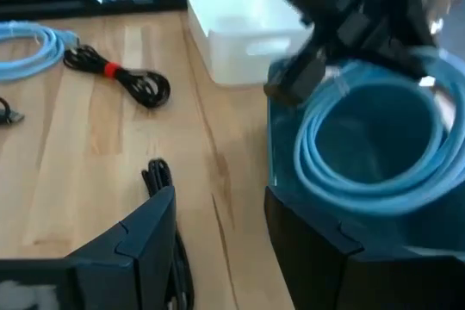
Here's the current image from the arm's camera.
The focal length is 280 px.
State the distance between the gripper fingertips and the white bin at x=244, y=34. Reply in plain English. Measured from the fingertips, the white bin is 26.3 centimetres away.
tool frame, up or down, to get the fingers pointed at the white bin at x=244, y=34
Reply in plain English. For pointing at the white bin at x=244, y=34, the required vertical shift in gripper coordinates is up.
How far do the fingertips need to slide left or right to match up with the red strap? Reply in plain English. The horizontal offset in the image from the tool tip to the red strap is 13.3 centimetres to the left.
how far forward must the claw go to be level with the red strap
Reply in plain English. Along the tool axis, the red strap sits beyond the tool tip by 30.2 centimetres.
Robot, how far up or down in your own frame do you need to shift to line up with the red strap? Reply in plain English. In the gripper frame, the vertical correction needed to align with the red strap is 3.2 centimetres up.
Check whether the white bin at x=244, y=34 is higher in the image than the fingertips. Yes.
